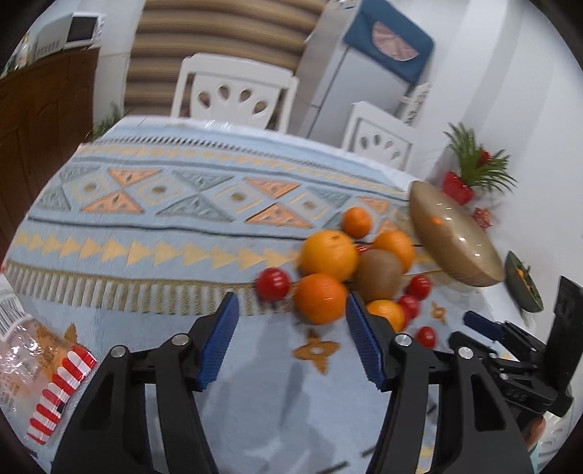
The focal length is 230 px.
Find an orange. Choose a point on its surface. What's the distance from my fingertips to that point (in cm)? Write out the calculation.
Where the fingertips would meet: at (291, 299), depth ≈ 13.1 cm
Orange: at (319, 296), depth ≈ 16.7 cm
Forward = object depth - fingertip depth = 16.7 - 13.1 = 3.6 cm
Right of the fingertips ≈ 2.1 cm
Down from the fingertips ≈ 0.8 cm
Total distance = sqrt(forward^2 + right^2 + down^2) = sqrt(3.6^2 + 2.1^2 + 0.8^2) = 4.2 cm
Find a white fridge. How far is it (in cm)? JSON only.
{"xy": [337, 76], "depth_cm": 92.9}
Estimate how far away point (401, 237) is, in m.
0.246
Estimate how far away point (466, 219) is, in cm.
42.3
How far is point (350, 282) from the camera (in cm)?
22.3
